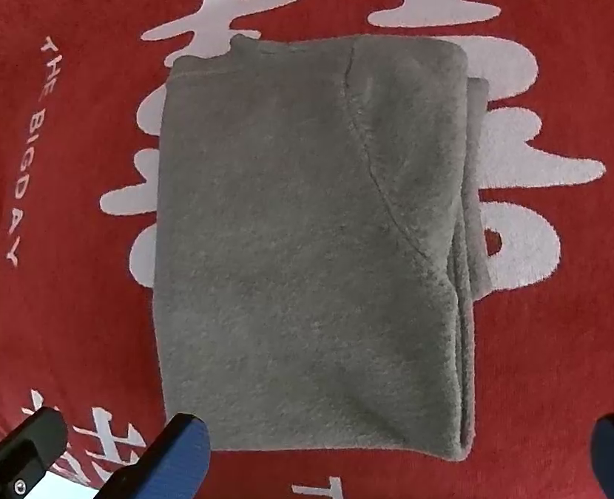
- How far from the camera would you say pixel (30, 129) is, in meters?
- about 0.475 m
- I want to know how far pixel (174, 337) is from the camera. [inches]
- about 10.8 in
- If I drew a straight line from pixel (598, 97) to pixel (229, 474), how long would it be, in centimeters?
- about 39.3 cm
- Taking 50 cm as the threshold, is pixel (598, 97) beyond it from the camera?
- nope
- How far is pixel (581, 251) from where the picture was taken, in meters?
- about 0.249 m
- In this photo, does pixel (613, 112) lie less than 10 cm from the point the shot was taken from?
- nope
